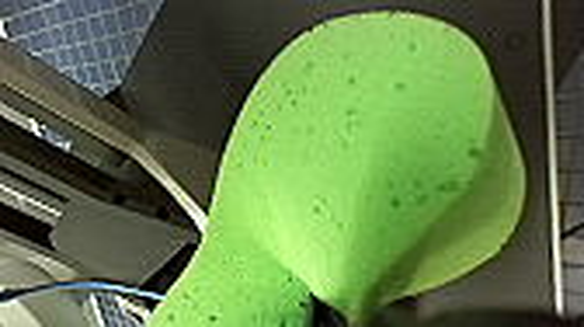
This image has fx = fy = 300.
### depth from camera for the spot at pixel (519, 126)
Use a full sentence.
In camera coordinates, the spot at pixel (519, 126) has a depth of 197 millimetres.

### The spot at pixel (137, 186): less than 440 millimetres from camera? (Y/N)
Y

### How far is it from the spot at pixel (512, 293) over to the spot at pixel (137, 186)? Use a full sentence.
The 3D distance between the spot at pixel (512, 293) and the spot at pixel (137, 186) comes to 280 millimetres.

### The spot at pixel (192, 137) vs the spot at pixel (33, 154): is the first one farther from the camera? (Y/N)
Y

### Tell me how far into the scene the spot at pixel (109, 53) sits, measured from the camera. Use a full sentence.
From the lens, the spot at pixel (109, 53) is about 762 millimetres away.

